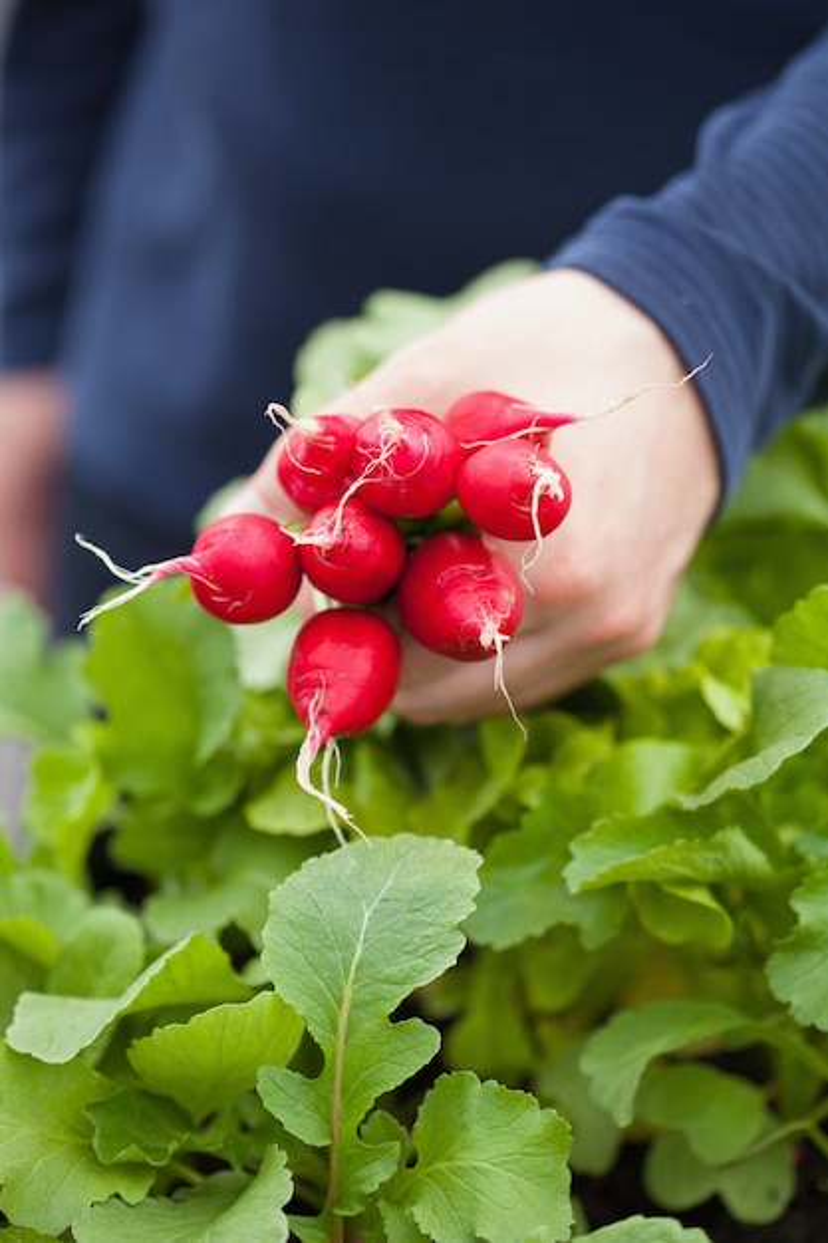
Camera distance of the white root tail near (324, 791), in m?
Around 0.518 m.

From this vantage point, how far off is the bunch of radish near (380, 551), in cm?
Roughly 52.5 cm.

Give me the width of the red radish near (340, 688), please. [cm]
The red radish near (340, 688): about 2.6 cm.

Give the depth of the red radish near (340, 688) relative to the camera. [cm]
It's roughly 52.8 cm from the lens.

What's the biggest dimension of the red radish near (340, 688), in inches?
About 2.2 in.

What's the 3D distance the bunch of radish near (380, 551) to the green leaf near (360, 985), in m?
Around 0.102 m.

